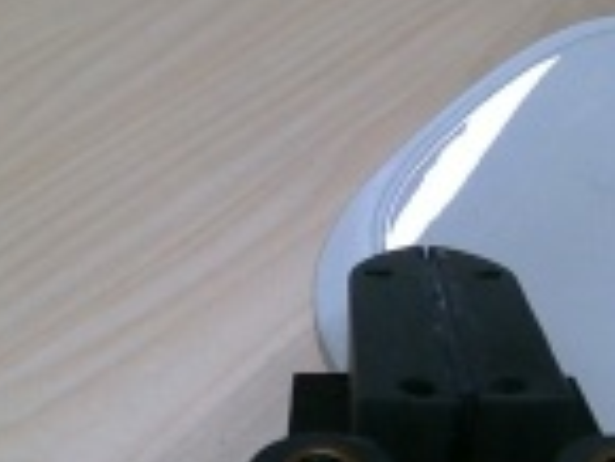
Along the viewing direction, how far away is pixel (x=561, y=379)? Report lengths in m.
approx. 0.083m
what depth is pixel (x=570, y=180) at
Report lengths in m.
approx. 0.125m
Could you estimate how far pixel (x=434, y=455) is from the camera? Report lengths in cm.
approx. 8.1cm
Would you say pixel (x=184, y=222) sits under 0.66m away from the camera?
yes
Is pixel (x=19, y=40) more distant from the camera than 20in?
no
